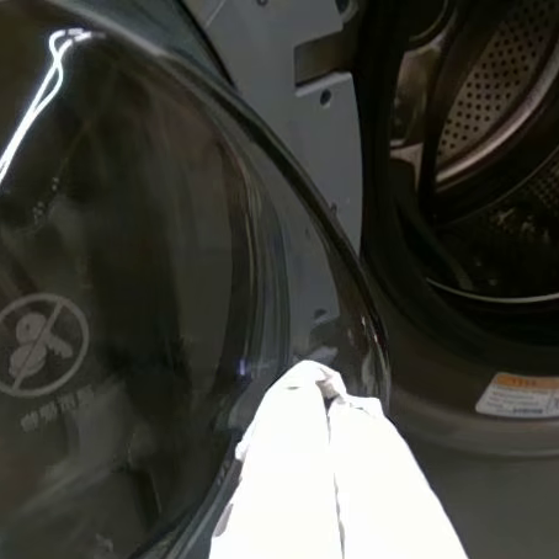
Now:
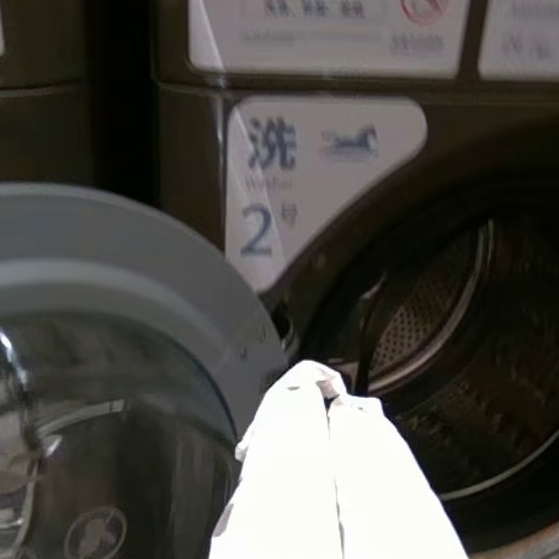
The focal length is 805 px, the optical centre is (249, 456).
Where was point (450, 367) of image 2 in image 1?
[545, 146]
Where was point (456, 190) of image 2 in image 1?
out of view
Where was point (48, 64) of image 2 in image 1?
out of view
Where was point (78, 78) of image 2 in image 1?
out of view
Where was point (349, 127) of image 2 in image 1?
out of view
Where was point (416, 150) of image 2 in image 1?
out of view
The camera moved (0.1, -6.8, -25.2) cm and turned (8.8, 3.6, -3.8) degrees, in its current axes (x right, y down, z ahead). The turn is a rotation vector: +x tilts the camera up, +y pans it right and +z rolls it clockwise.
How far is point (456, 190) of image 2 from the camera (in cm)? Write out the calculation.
Same point in image 1: out of view, so can't triangulate
Depth ~ 65.9 cm
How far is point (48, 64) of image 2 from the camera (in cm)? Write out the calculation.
Same point in image 1: out of view, so can't triangulate
Depth ~ 54.3 cm
